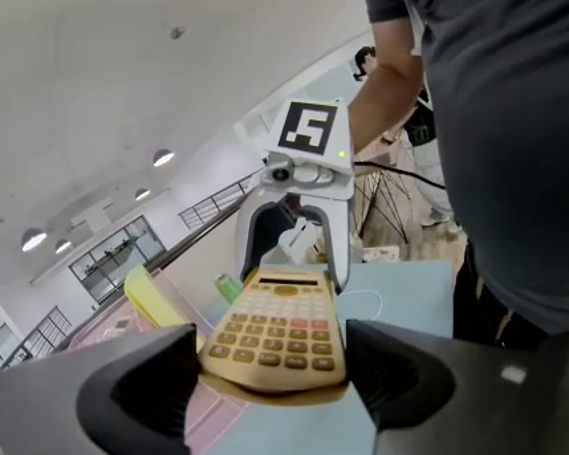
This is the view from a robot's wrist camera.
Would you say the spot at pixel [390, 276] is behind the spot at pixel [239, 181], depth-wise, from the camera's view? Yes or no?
No.
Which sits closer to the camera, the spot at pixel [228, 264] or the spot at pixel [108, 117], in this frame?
The spot at pixel [228, 264].
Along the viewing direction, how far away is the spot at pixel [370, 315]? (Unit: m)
0.419 m.
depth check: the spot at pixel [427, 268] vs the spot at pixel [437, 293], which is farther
The spot at pixel [427, 268].
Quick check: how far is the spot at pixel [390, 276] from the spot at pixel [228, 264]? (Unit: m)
0.667 m.
